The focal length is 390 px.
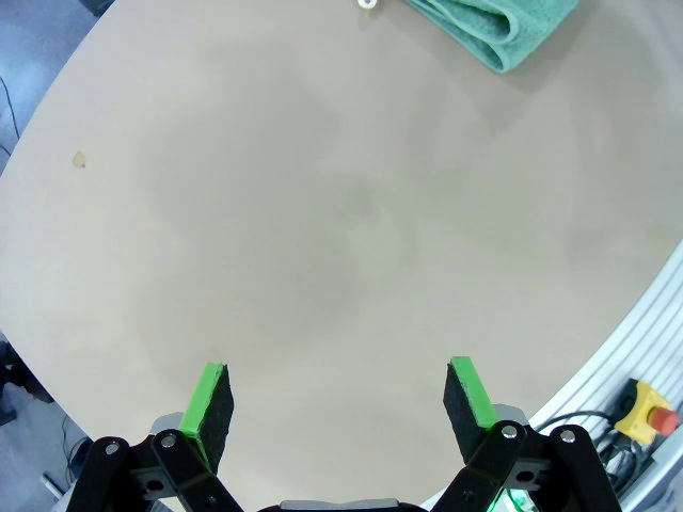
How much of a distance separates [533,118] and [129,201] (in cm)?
36.3

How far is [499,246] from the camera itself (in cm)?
30.5

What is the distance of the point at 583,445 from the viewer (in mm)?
82

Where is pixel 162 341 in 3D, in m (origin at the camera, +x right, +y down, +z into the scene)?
(-0.166, 0.074, 0.333)

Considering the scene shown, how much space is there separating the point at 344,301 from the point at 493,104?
208 millimetres

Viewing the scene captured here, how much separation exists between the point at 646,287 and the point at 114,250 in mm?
520

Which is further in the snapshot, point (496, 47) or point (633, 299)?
point (633, 299)

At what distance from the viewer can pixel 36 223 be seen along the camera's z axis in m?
0.32

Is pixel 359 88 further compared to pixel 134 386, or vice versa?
pixel 134 386

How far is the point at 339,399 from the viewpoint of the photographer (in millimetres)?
332

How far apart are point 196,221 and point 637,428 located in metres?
0.62

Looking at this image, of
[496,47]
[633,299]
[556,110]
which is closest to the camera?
[496,47]

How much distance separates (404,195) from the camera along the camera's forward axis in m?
0.30

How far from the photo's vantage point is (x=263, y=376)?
332 mm

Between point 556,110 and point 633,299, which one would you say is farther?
point 633,299

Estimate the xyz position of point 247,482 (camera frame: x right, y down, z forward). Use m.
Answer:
(-0.097, 0.230, 0.353)

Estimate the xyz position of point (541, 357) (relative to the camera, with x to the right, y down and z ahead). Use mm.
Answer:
(186, 88, 318)

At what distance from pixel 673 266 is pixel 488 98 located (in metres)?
0.43

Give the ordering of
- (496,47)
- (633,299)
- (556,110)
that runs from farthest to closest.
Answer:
(633,299), (556,110), (496,47)

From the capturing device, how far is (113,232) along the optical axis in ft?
1.05

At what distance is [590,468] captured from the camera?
0.241 ft

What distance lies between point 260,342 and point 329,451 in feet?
0.41

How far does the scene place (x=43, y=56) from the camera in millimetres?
1104
